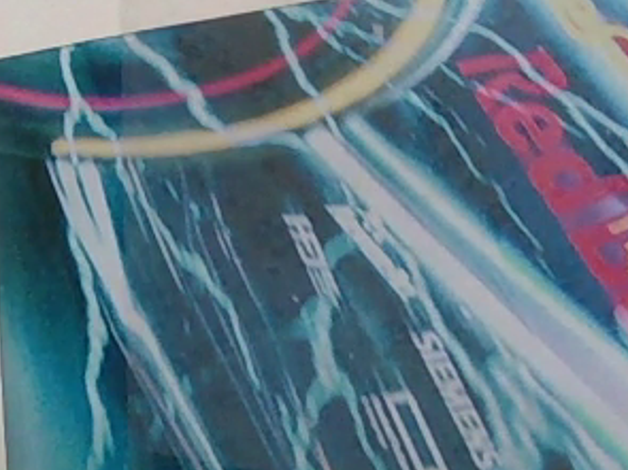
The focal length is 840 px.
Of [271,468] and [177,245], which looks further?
[177,245]

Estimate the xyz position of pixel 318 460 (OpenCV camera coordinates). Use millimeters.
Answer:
(0, 42, 159)

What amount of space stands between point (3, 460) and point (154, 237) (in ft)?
0.198

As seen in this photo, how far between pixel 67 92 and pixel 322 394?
0.362ft

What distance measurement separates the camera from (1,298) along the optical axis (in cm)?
17.7

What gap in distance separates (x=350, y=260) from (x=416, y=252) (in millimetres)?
15

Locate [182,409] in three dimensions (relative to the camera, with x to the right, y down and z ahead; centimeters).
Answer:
(-2.6, 3.5, 16.4)

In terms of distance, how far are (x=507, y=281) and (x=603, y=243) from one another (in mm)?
24

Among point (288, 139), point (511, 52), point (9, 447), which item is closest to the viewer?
point (9, 447)

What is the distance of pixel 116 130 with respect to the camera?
21.1 centimetres

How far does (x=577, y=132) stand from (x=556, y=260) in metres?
0.040

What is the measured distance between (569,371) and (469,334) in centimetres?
2.0

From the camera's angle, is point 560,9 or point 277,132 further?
point 560,9

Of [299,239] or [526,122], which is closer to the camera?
[299,239]

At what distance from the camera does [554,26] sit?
0.239 m

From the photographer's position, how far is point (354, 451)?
0.160m

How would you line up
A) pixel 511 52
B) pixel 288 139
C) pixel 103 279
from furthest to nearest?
1. pixel 511 52
2. pixel 288 139
3. pixel 103 279

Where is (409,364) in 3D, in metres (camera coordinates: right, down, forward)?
(0.019, 0.026, 0.172)

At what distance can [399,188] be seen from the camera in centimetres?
20.2

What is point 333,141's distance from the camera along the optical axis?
0.690 feet

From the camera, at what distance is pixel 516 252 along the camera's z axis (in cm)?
19.1

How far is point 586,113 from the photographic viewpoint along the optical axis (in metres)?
0.218

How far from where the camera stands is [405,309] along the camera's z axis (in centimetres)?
18.0
